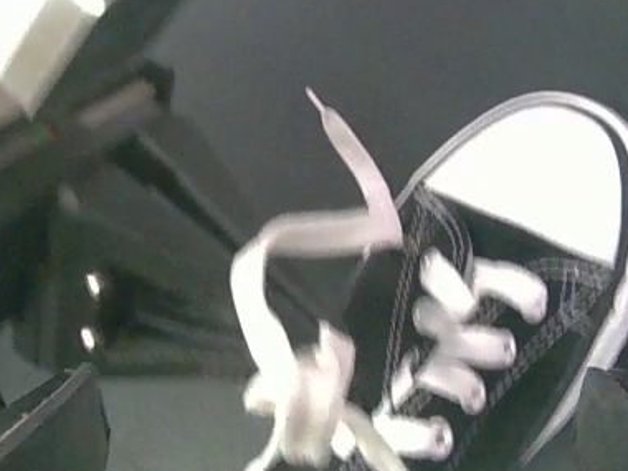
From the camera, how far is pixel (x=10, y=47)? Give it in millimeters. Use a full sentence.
The distance between the lens and pixel (x=10, y=47) is 125 millimeters.
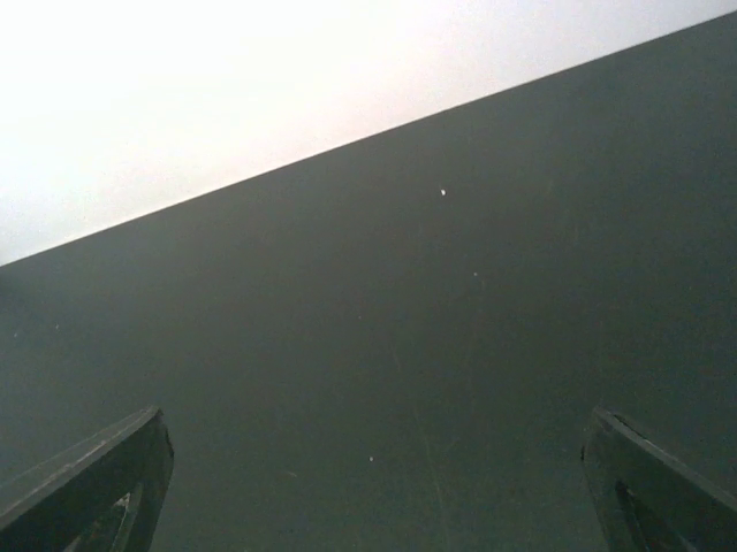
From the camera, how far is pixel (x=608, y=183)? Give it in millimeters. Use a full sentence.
The distance between the lens and pixel (x=608, y=183) is 364 millimeters.
